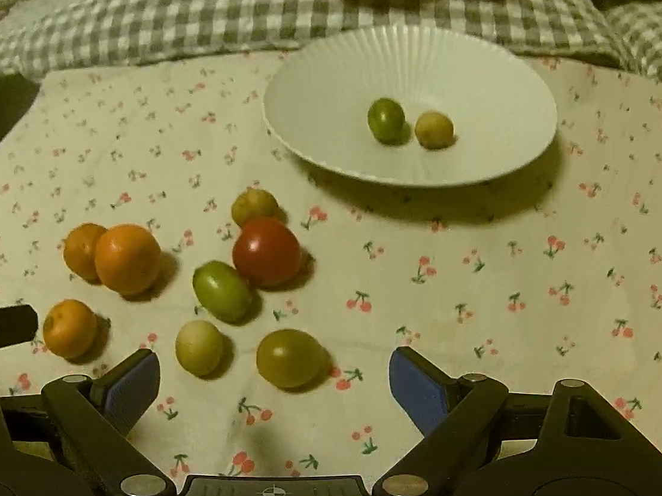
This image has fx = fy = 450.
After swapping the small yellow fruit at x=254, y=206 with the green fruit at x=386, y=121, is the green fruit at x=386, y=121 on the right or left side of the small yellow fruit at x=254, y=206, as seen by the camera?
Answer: left
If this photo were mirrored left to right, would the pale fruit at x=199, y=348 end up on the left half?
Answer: no
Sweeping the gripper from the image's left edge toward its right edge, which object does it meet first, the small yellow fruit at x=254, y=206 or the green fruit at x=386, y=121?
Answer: the small yellow fruit
